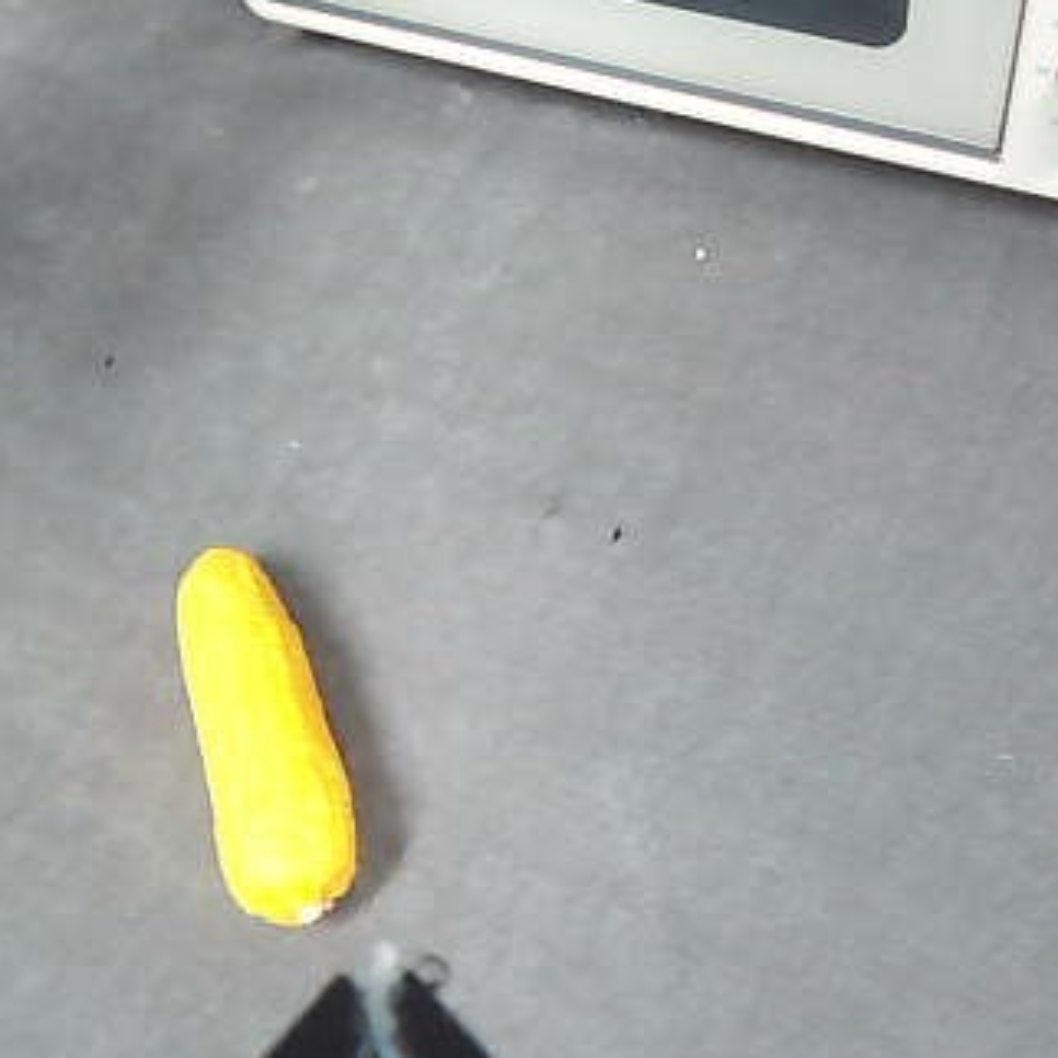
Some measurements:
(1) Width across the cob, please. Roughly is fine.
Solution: Around 0.04 m, I'd say.
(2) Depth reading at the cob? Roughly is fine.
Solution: The depth is 0.46 m.
